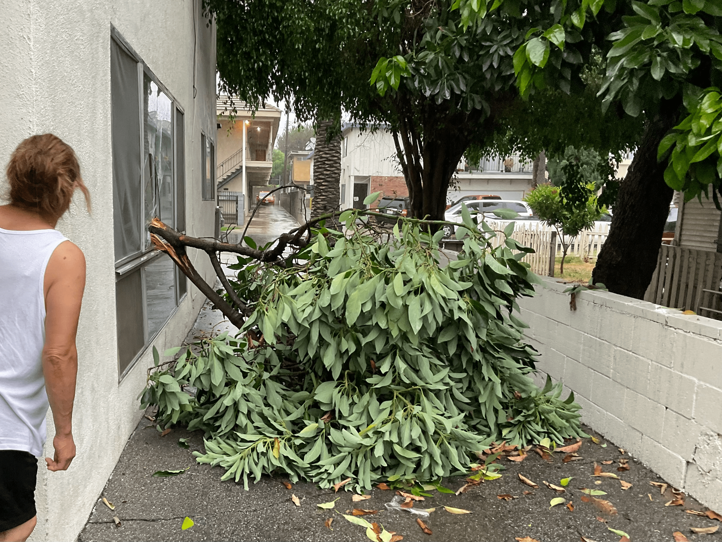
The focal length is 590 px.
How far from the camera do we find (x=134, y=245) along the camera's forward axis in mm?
4343

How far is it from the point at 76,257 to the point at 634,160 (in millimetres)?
6131

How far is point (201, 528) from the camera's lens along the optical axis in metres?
3.03

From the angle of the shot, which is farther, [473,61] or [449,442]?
[473,61]

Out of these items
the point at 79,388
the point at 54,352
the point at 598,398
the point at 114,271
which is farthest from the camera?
the point at 598,398

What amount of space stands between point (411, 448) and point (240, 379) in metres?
1.23

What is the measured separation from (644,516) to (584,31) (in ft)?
10.2

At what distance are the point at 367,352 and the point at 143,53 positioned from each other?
2.89m

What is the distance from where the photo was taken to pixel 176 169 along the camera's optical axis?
656cm

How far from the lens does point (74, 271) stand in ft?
6.30

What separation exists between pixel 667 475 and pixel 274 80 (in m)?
7.93

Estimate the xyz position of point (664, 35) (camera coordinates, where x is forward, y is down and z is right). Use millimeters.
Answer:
(3138, -1252, 1616)

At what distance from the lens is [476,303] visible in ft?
13.5

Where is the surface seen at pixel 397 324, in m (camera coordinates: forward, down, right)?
(3.74, 0.34, 0.23)

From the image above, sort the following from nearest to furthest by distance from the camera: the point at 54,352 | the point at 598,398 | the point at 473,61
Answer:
the point at 54,352 < the point at 598,398 < the point at 473,61

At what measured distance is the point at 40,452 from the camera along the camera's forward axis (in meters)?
2.00

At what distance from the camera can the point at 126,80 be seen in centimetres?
402

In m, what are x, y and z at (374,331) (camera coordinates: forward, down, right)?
(3.77, 0.39, 0.08)

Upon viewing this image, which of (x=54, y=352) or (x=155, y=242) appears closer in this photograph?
(x=54, y=352)

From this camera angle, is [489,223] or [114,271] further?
[489,223]

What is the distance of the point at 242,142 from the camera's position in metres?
30.7

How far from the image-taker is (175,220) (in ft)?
21.1

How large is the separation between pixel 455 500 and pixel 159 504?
5.47 ft
